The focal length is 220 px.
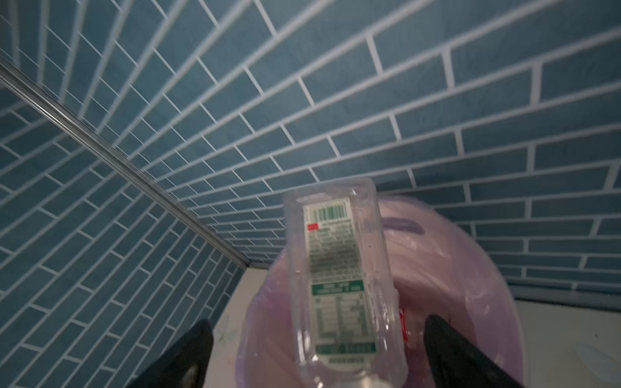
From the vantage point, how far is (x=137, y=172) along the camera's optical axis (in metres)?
0.64

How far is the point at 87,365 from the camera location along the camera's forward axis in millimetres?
536

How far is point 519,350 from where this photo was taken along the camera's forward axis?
0.14m

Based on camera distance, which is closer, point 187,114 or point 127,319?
point 187,114

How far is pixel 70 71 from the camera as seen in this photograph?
0.42 meters

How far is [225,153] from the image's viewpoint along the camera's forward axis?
0.44m

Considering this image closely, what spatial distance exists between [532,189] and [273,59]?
1.156 ft

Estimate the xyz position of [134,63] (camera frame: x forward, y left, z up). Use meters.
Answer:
(0.348, 0.290, 0.209)

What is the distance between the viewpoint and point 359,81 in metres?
0.25

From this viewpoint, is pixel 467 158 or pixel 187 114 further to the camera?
pixel 187 114

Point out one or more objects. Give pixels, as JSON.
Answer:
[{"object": "green label", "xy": [339, 268]}]

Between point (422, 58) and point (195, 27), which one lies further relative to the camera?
point (195, 27)

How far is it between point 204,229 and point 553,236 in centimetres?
87.2

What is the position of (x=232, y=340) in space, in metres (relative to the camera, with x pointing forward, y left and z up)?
(0.662, 0.253, -0.390)

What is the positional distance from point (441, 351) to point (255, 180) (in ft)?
1.44

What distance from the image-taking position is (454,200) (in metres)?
0.33

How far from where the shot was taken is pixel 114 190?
609 mm

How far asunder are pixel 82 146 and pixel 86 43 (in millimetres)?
337
